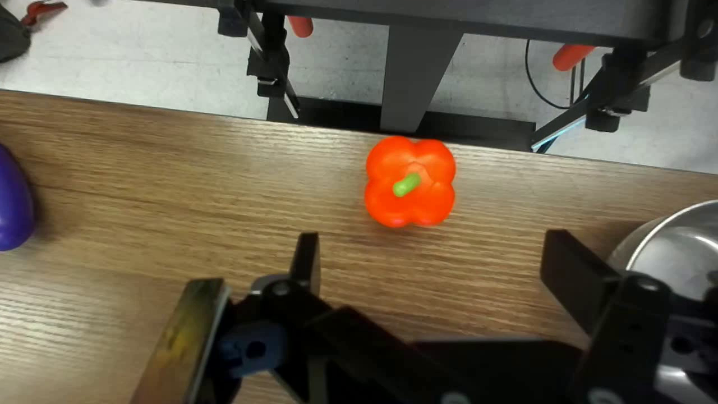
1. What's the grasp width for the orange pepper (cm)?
approx. 4.0 centimetres
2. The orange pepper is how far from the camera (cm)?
approx. 19.1 centimetres
